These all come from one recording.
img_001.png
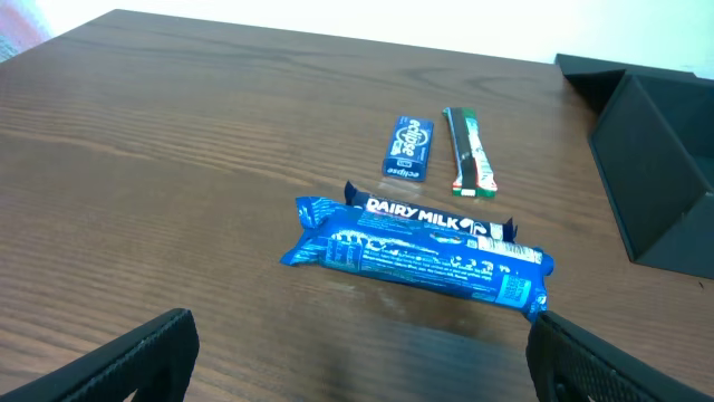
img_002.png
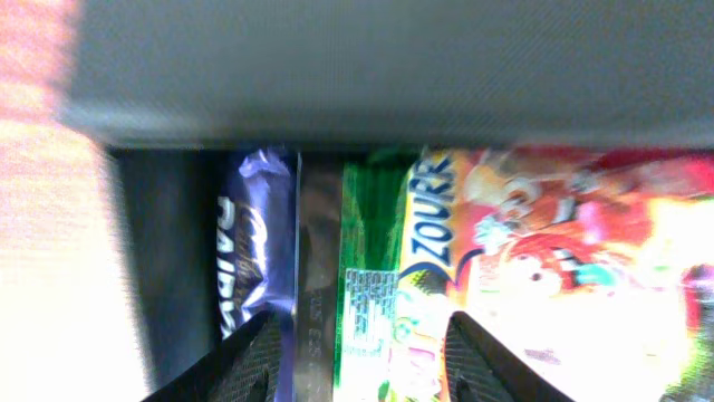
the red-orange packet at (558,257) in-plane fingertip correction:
5.7 cm right / 1.3 cm up
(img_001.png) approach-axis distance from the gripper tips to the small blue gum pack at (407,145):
26.3 cm
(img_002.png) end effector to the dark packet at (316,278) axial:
1.1 cm
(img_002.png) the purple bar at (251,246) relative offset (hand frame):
3.0 cm left / 1.6 cm up / 1.5 cm forward
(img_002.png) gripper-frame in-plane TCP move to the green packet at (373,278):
0.5 cm right / 0.6 cm up
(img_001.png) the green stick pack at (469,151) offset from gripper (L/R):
10.4 cm right
